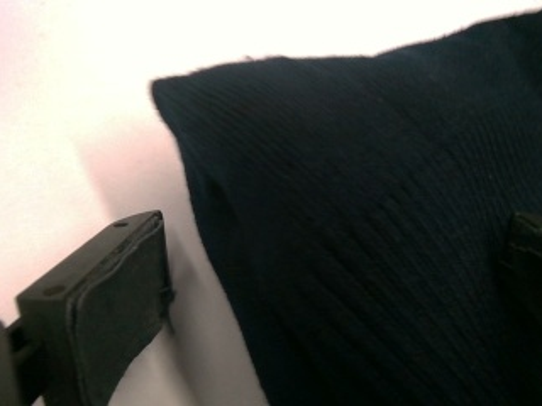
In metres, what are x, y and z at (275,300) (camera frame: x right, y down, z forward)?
(0.001, 0.021, 0.078)

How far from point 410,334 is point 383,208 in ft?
0.09

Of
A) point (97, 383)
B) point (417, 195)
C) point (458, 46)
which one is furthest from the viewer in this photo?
point (458, 46)

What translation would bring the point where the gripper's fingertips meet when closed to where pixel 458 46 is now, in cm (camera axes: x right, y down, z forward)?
(5.1, -6.4, 1.8)

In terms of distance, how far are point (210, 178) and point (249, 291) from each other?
0.03 meters

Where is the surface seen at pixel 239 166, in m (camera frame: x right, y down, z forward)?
(-0.007, -0.008, 0.083)

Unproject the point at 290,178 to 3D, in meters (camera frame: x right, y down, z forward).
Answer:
(0.004, -0.005, 0.080)

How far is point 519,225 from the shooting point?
81mm

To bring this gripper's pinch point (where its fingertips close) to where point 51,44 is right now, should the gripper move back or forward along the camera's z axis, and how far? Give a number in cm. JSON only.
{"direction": "forward", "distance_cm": 2.2}

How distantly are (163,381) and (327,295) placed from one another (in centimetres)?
4.7

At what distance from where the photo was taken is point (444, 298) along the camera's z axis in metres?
0.08

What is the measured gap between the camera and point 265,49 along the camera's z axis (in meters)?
0.17

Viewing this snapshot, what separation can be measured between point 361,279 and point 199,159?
4.6 cm

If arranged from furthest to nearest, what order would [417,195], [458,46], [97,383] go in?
1. [458,46]
2. [417,195]
3. [97,383]

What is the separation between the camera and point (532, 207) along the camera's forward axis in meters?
0.10

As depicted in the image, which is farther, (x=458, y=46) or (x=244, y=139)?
(x=458, y=46)

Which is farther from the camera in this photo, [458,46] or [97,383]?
[458,46]

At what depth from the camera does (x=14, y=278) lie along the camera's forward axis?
9.4 centimetres

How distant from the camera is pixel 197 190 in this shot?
0.09 meters

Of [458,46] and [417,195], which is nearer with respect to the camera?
[417,195]

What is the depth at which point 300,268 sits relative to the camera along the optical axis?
0.253 feet

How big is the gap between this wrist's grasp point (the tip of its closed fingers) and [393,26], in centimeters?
15.6

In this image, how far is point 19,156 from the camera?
0.11 m

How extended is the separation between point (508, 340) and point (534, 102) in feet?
0.28

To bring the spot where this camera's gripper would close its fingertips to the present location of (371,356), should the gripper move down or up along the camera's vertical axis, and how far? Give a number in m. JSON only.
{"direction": "down", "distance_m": 0.024}

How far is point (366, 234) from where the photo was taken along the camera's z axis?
78 millimetres
